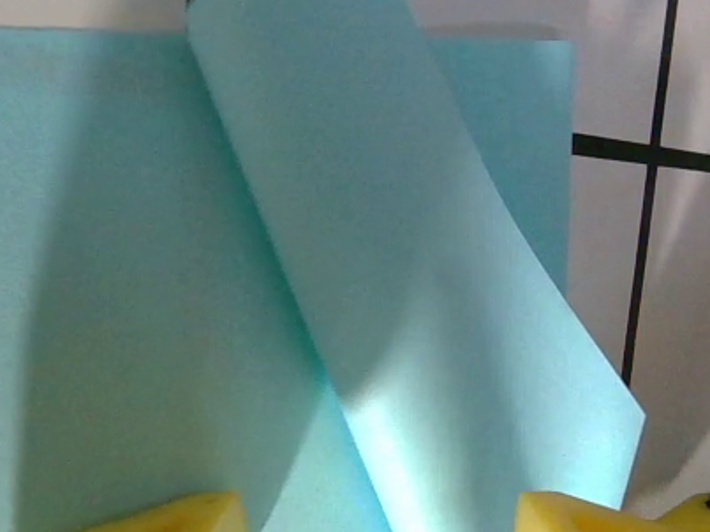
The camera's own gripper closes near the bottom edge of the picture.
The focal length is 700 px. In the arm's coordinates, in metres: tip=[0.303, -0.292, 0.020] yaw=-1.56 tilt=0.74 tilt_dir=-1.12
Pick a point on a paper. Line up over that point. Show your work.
Paper: pixel (245, 284)
Going straight down, the gripper lands at: (324, 491)
Gap right in the picture ≈ -0.013 m
Gap up in the picture ≈ 0.032 m
Picture right, in the arm's axes = (cos(yaw), sin(yaw)) = (cos(-1.56), sin(-1.56)) = (0.011, -1.000)
Picture up, in the arm's axes = (-sin(yaw), cos(yaw)) = (1.000, 0.011)
Move = gap right · picture right + gap up · picture up = -0.013 · (0.011, -1.000) + 0.032 · (1.000, 0.011) = (0.032, 0.013) m
Goal = tip + move = (0.303, -0.292) + (0.032, 0.013) = (0.335, -0.279) m
Length of the move = √(0.032² + 0.013²) = 0.035 m
Lined up before the move (within 0.02 m)? 0.035 ≥ 0.02, so no
